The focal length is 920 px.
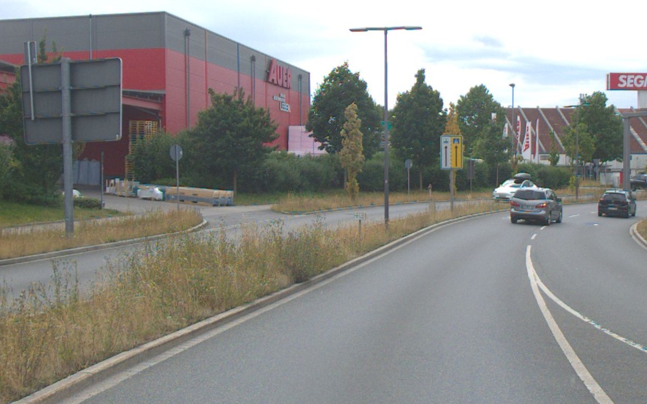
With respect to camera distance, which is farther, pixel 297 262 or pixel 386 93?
pixel 386 93

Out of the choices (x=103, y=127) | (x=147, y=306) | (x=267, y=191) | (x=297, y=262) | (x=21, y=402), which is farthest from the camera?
(x=267, y=191)

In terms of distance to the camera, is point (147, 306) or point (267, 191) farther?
point (267, 191)

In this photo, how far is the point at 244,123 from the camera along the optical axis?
178ft

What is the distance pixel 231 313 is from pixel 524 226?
2890 centimetres

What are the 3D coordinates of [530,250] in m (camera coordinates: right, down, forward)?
(6.38, 1.41, 27.97)

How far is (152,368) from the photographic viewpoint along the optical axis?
28.5 feet

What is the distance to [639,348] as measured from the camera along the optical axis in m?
10.5

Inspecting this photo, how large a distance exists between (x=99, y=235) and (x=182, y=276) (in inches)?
487

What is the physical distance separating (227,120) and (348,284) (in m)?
38.6

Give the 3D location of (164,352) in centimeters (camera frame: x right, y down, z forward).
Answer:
(-162, 146, 936)

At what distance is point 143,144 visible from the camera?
59.4 metres

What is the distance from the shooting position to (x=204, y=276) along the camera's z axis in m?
12.6

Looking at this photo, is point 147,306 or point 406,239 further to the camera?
point 406,239

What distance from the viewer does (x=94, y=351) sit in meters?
8.86

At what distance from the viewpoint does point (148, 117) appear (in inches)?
2454

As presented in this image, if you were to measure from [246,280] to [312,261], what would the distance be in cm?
246

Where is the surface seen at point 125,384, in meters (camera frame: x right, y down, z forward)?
(-1.69, 1.48, 7.86)

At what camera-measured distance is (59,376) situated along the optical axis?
7.94 meters

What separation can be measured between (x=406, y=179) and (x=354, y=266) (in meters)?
56.0

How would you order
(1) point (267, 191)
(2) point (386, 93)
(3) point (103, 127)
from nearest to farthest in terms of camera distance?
(3) point (103, 127) → (2) point (386, 93) → (1) point (267, 191)

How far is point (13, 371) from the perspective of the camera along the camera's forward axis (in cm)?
770

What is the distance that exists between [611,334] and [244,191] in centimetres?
4765
